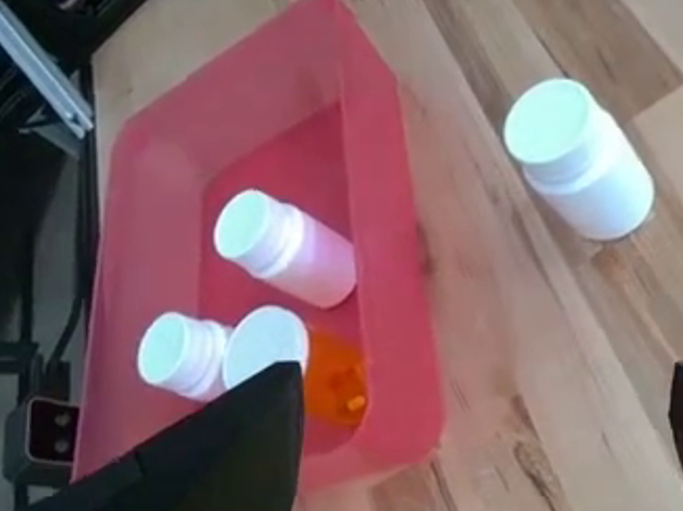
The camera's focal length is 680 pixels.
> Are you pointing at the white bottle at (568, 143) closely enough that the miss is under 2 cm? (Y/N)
N
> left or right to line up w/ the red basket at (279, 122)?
Left
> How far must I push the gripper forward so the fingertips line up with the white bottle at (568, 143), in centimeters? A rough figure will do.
Roughly 15 cm
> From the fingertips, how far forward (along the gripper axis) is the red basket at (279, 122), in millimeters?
Roughly 356 mm
